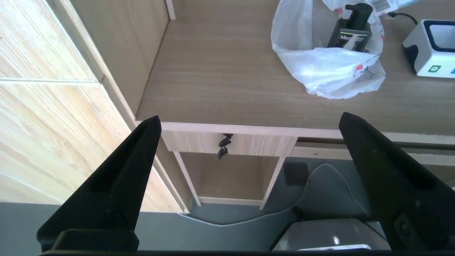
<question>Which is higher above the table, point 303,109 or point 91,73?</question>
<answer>point 91,73</answer>
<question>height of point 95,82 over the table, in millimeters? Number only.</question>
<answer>112</answer>
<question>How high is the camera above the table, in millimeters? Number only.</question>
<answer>358</answer>
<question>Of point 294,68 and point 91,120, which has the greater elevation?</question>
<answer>point 294,68</answer>
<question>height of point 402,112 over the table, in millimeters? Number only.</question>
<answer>0</answer>
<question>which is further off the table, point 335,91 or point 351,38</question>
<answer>point 351,38</answer>
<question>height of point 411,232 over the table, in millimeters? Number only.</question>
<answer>277</answer>
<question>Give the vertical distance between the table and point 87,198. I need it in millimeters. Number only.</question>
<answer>281</answer>
